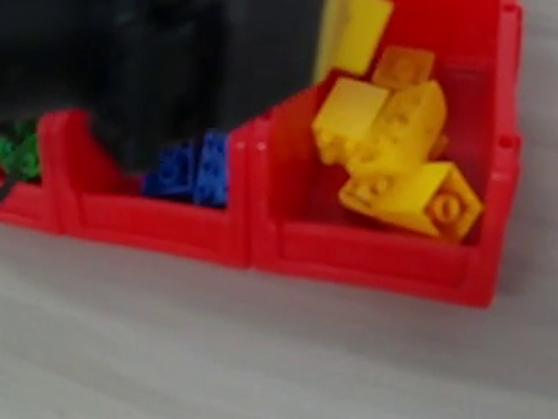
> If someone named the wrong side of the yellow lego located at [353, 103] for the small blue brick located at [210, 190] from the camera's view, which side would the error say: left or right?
Right
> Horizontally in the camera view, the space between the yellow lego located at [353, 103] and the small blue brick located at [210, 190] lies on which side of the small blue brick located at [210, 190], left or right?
Right
